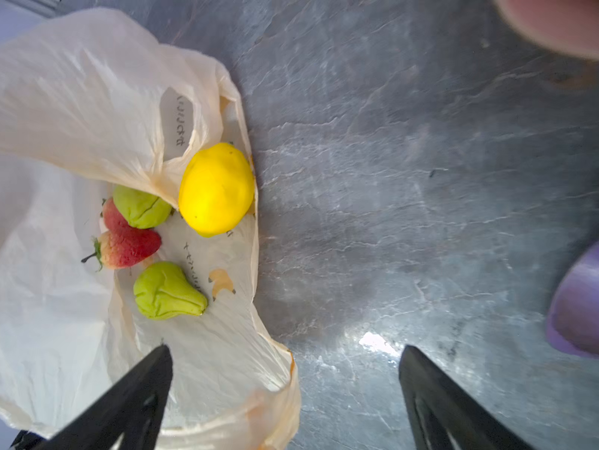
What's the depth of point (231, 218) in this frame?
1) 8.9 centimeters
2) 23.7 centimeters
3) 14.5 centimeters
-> 2)
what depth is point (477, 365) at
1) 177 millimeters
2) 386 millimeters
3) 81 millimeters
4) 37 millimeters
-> 1)
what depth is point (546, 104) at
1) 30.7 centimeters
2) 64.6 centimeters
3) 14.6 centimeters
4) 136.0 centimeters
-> 3)
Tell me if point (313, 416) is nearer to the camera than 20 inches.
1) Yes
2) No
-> 1)
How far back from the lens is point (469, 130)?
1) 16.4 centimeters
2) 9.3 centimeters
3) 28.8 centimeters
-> 1)
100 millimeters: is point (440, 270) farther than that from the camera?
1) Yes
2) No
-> 1)
